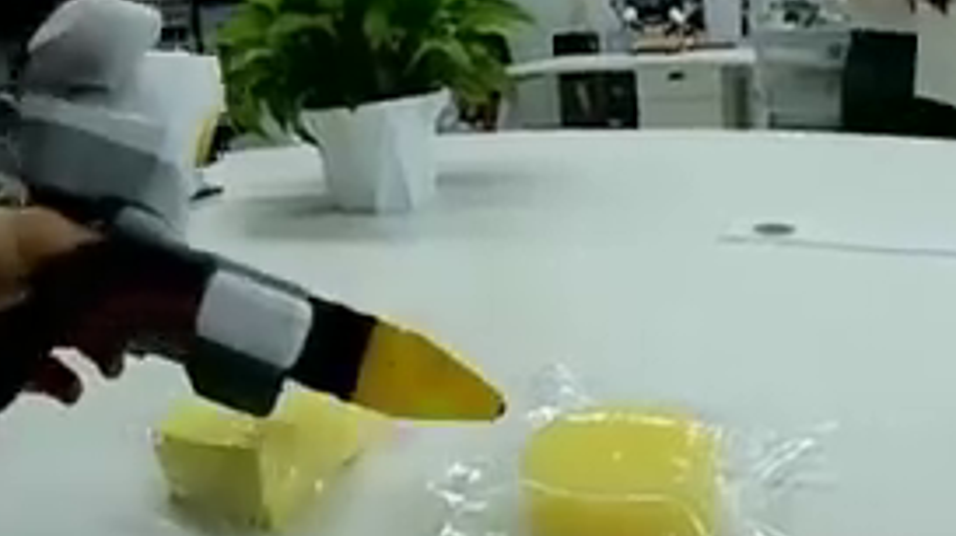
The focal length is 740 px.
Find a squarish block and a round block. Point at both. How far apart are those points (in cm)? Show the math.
Squarish block: pixel (250, 453), depth ≈ 30.0 cm
Round block: pixel (625, 495), depth ≈ 24.5 cm
Difference across the image ≈ 14.7 cm
Depth difference = 30.0 - 24.5 = 5.5 cm
Distance = √(difference across the image² + depth difference²) = √(14.7² + 5.5²) = 15.7 cm
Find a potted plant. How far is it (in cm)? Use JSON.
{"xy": [365, 71], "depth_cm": 76.9}
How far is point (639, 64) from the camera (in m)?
3.187
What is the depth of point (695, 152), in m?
0.971
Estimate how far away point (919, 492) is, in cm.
27.0
